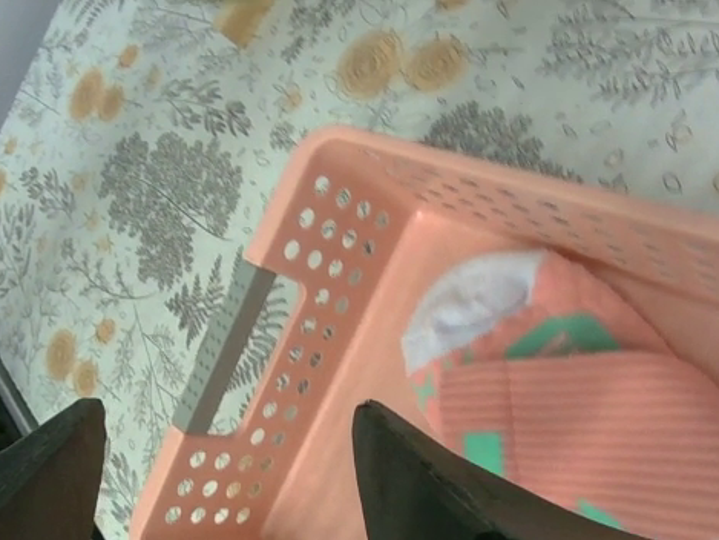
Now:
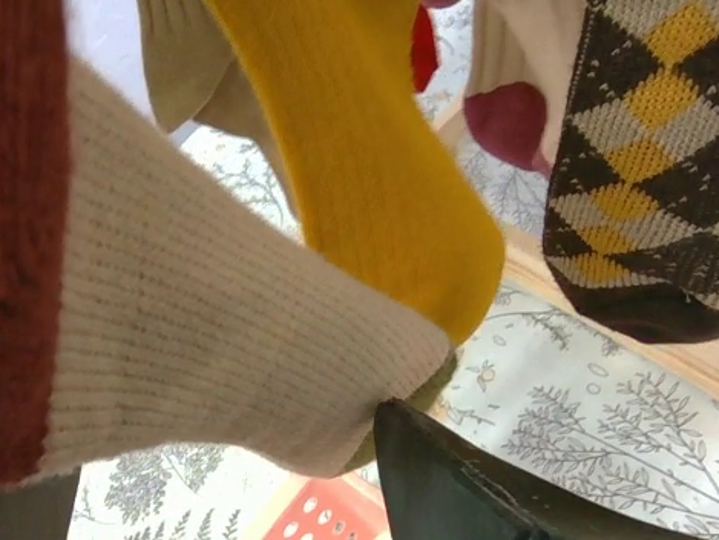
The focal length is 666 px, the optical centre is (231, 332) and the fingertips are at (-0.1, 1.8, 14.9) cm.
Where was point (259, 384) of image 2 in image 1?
out of view
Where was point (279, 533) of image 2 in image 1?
[295, 225]
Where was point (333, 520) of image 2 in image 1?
[355, 201]
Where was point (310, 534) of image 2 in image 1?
[331, 221]
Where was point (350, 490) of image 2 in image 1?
[363, 154]
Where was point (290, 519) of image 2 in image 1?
[302, 206]
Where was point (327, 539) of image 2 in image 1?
[353, 223]
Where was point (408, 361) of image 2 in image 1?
out of view
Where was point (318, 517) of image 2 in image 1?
[335, 200]
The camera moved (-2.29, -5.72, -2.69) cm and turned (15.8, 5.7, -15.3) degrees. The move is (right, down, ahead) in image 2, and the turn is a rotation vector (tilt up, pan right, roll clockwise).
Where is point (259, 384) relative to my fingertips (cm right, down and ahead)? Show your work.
Same point in image 1: out of view, so can't triangulate
Estimated depth ≈ 10.4 cm
Right of the camera = (x - centre x) · depth / focal length = (259 - 231) · 10.4 / 666 = 0.4 cm
Down from the camera = (y - centre y) · depth / focal length = (384 - 332) · 10.4 / 666 = 0.8 cm
Offset = (right, down, depth) - fingertips = (0.4, 0.8, 10.4) - (-0.1, 1.8, 14.9) = (0.5, -1.0, -4.5) cm
Between the fingers? no
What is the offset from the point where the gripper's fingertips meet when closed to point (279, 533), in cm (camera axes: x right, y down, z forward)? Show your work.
Same point in image 1: (295, 225)
Lens distortion: small
Corrected for the turn = (295, 225) rotated by (-15.8, -5.7, 15.3) degrees = (230, 420)
Disparity in y = 420 - 533 = -113 px
Pixels from centre = 420 - 332 = 88 px
Depth = (focal length · move down - pixels from centre · move ahead) / disparity = (666 · (-5.72) - 88 · (-2.69)) / (-113) = (-3809.52 - (-236.72)) / (-113) = -3572.8 / (-113) = 31.6 cm
Right of the camera = (x - centre x) · depth / focal length = (279 - 231) · 31.6 / 666 = 2.3 cm
Down from the camera = (y - centre y) · depth / focal length = (533 - 332) · 31.6 / 666 = 9.5 cm
Offset = (right, down, depth) - fingertips = (2.3, 9.5, 31.6) - (-0.1, 1.8, 14.9) = (2.4, 7.7, 16.7) cm
Between the fingers? no
